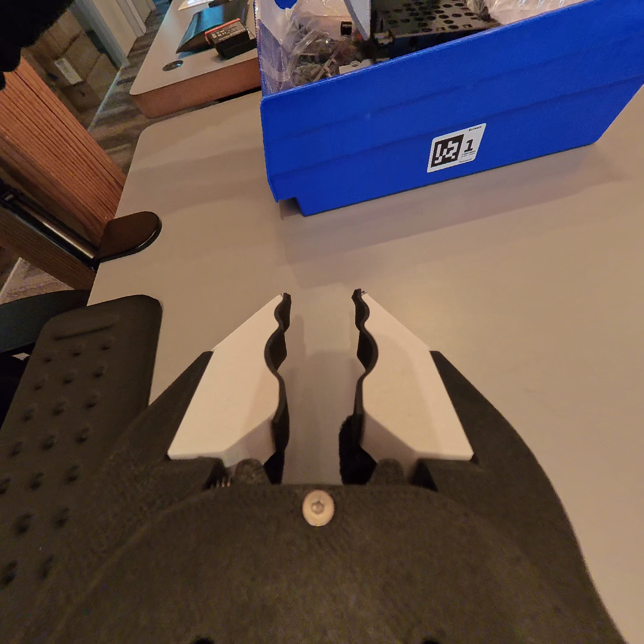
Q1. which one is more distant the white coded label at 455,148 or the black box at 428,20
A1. the white coded label

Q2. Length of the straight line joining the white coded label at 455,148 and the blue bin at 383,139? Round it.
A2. 6 centimetres

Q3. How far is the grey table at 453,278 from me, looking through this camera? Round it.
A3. 20 centimetres

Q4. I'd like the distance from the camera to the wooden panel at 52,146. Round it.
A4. 40 centimetres

